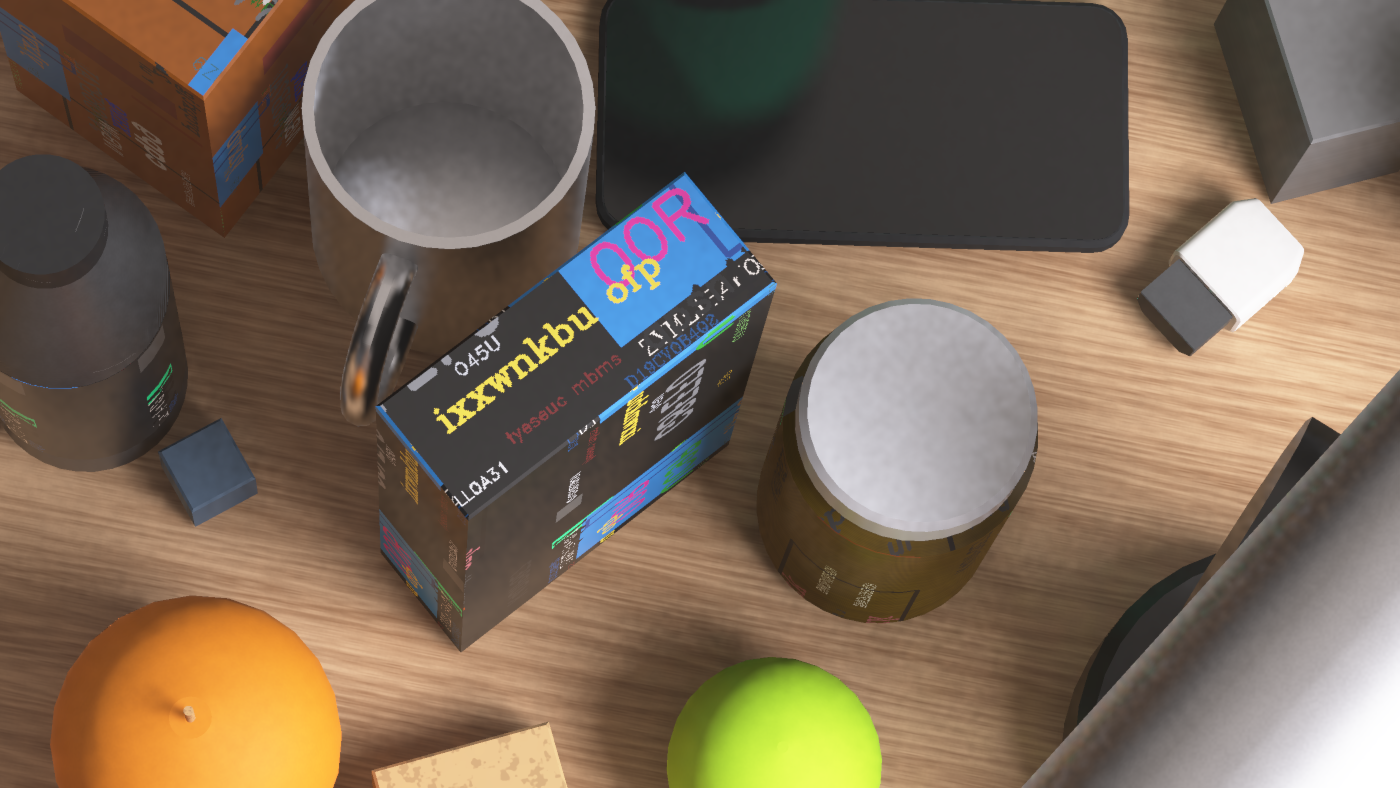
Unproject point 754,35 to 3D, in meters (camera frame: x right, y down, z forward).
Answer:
(0.015, -0.100, 1.240)

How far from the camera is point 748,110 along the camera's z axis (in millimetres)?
1235

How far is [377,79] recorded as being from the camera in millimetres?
1195

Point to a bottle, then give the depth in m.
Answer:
[84,318], 1.086 m

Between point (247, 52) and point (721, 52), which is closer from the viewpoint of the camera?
point (247, 52)

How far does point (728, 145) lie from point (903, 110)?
0.165 feet

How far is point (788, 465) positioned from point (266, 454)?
0.546 ft

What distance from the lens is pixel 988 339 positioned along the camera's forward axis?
43.81 inches

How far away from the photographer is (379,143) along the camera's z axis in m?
1.230

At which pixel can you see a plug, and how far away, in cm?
[1222, 275], 122.3 cm

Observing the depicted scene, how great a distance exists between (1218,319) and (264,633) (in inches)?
11.03

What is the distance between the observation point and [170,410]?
3.922 ft

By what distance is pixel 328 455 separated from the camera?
47.71 inches

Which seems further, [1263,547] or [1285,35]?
[1285,35]

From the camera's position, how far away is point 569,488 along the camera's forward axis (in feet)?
3.601

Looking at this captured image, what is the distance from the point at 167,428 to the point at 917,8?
0.241 meters

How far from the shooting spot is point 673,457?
1170mm

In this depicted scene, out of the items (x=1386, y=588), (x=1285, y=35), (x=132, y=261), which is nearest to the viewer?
(x=1386, y=588)

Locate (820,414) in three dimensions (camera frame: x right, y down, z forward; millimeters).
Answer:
(30, 5, 1105)
